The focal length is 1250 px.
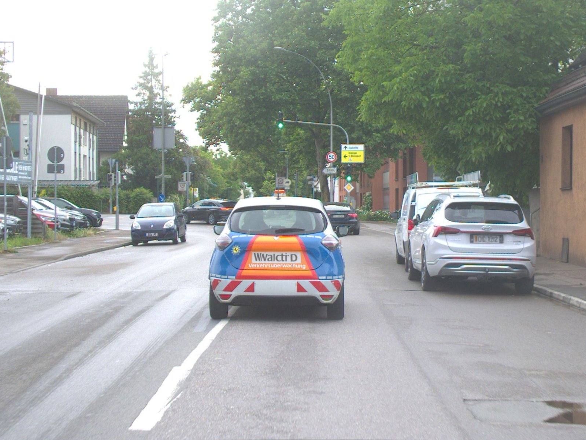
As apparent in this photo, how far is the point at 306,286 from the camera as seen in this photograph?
14899 mm

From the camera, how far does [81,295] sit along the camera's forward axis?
20401 mm

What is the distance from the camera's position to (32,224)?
41.9 m

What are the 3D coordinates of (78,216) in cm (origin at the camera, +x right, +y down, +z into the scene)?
(-833, -13, 4877)

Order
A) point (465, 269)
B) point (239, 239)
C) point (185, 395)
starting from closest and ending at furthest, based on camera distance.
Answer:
point (185, 395), point (239, 239), point (465, 269)

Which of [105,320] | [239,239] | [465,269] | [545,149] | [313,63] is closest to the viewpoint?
[239,239]

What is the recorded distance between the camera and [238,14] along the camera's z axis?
74.8m

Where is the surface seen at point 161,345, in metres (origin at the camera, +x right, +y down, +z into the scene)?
(-1.39, 1.31, 13.27)

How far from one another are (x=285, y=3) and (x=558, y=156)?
45.7m

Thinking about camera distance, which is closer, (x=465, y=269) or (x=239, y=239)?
(x=239, y=239)

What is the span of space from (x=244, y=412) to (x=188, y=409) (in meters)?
0.43

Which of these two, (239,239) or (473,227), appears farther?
(473,227)

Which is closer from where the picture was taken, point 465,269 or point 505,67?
point 465,269

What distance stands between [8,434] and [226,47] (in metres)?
67.1

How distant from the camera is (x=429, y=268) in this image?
24270 mm

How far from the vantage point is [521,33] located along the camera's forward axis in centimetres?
3282

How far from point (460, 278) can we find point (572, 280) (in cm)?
286

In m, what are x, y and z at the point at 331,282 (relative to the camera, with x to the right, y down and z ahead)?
(0.46, 0.74, 14.95)

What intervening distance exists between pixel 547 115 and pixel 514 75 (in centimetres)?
143

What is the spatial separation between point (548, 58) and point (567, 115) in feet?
6.73

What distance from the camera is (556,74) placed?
3152 centimetres

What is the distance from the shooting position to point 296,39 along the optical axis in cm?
7071

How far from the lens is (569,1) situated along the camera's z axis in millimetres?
33975
